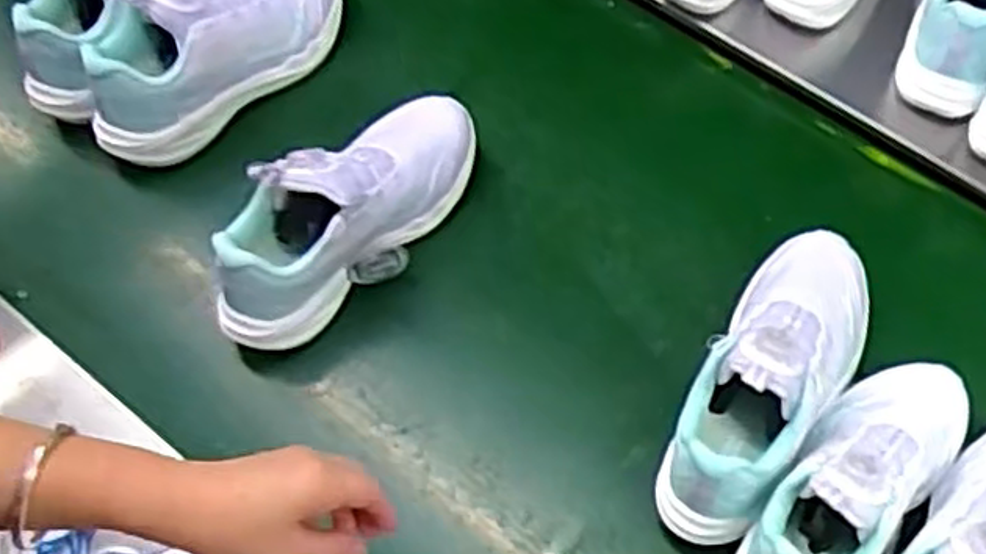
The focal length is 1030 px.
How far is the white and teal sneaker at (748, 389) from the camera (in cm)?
73.2
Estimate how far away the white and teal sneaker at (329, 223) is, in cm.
79.4
